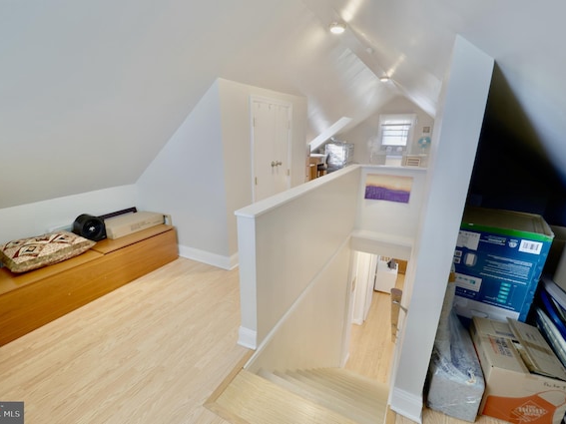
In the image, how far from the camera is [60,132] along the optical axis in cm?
194

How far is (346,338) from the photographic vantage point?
411 cm

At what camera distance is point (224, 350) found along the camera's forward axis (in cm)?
179

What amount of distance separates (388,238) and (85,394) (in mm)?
3163

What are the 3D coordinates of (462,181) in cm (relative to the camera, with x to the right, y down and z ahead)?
(77, -13, 117)

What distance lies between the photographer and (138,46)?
1.70 meters

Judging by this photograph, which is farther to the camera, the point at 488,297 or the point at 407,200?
the point at 407,200

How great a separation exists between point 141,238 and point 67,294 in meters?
0.77

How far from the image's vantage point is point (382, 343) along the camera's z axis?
4.50 metres

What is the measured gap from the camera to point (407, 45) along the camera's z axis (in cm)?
185

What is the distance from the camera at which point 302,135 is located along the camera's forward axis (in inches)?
164

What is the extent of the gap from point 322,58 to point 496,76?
264 centimetres

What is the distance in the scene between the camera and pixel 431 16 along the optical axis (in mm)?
1182

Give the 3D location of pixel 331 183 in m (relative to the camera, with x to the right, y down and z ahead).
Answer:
(0.46, -0.28, 2.54)

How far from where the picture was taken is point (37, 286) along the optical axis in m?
1.90

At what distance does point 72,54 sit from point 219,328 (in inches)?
78.7

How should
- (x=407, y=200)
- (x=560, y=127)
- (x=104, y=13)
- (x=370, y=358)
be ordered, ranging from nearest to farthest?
(x=560, y=127) → (x=104, y=13) → (x=407, y=200) → (x=370, y=358)

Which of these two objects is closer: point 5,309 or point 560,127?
point 560,127

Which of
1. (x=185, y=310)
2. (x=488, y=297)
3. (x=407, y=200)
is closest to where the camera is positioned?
(x=488, y=297)

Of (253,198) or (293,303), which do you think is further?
(253,198)

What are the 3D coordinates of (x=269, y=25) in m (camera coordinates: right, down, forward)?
(-0.13, -1.63, 2.31)

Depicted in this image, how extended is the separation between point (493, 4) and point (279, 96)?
2860 millimetres

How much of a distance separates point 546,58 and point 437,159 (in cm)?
46
